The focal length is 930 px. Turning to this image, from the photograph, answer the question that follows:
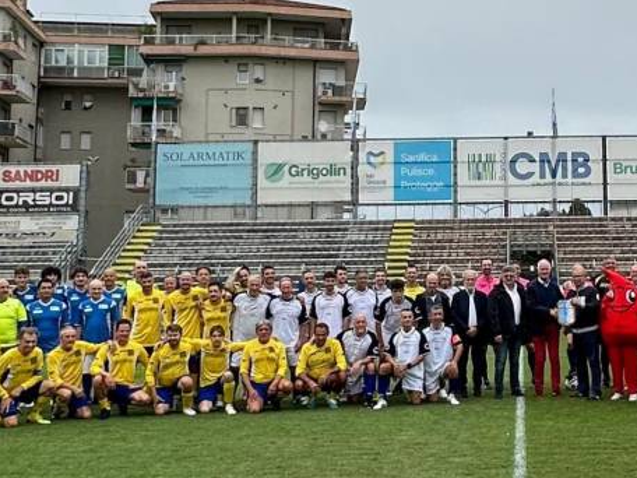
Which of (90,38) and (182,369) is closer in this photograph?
(182,369)

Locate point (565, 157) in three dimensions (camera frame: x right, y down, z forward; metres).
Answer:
(8.38, -2.79, 32.73)

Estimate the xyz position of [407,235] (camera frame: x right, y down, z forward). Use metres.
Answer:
(3.12, -0.12, 33.49)

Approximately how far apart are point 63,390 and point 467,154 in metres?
24.0

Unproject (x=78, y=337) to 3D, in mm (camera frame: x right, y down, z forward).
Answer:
(-3239, 1331, 12285)

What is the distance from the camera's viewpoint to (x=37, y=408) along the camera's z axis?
11056 millimetres

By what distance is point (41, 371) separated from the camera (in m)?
11.0

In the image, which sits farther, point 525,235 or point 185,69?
point 185,69

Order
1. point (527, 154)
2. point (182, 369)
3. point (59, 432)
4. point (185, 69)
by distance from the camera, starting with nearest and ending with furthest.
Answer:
point (59, 432) → point (182, 369) → point (527, 154) → point (185, 69)

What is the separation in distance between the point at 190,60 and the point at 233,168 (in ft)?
58.4

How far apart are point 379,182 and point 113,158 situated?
24.4 meters

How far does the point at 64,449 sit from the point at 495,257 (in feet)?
80.1

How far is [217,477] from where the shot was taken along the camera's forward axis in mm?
7303

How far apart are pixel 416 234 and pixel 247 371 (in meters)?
22.6

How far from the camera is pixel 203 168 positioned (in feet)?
112

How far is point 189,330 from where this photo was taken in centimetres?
1220

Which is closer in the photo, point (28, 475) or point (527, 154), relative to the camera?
point (28, 475)

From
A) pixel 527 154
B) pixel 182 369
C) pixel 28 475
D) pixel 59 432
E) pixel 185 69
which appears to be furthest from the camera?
pixel 185 69

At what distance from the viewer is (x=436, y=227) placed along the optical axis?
33.8 m

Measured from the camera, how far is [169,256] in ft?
106

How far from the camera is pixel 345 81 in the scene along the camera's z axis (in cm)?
5210

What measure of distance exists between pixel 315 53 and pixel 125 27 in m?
13.7

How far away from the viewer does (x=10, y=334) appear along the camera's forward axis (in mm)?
11752
